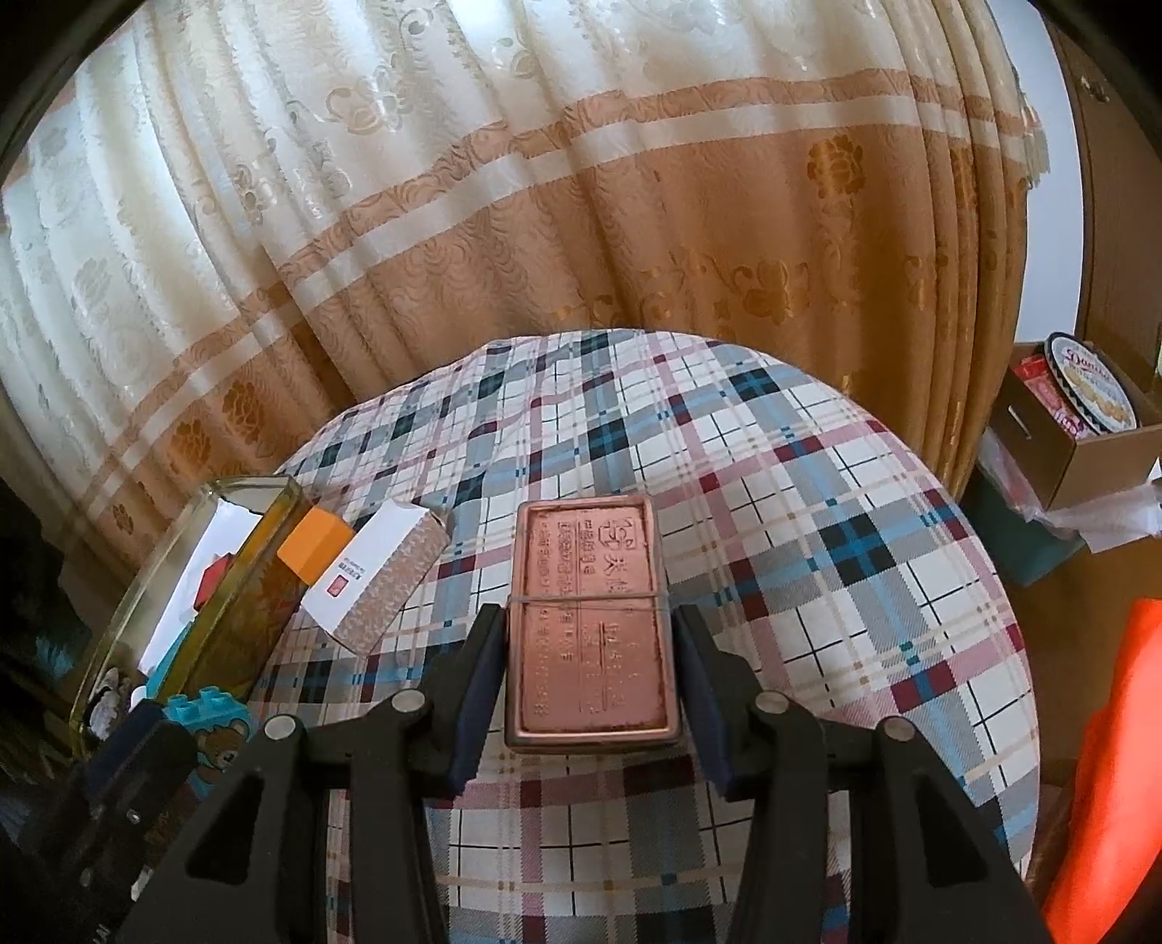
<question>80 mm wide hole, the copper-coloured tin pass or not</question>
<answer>Yes</answer>
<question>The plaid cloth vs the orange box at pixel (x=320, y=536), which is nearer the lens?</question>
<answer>It's the plaid cloth.</answer>
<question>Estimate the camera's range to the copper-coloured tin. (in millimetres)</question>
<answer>Its depth is about 104 mm.</answer>
